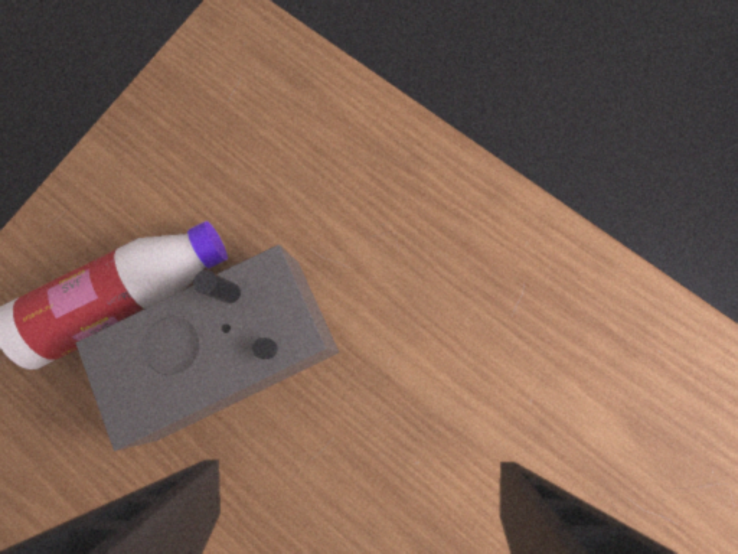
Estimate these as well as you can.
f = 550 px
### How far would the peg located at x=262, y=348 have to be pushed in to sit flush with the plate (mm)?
10 millimetres

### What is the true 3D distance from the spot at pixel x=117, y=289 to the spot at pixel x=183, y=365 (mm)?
70 millimetres

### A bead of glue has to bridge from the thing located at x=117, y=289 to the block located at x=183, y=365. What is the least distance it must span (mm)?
7 millimetres

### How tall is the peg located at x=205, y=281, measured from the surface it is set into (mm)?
41 millimetres

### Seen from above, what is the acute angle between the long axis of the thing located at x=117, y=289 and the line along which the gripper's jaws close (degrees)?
26°

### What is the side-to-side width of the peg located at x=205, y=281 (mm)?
13 millimetres

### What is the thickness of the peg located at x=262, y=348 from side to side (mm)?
13 millimetres

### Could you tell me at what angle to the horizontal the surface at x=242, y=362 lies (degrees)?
0°

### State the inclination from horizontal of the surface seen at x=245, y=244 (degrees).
0°

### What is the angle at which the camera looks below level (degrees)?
79°

